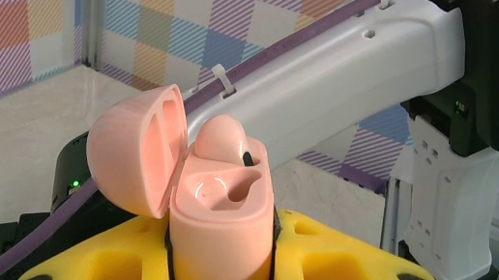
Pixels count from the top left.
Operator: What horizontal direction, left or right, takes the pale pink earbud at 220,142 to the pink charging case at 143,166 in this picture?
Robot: left
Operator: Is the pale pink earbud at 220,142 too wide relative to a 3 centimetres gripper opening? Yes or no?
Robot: no
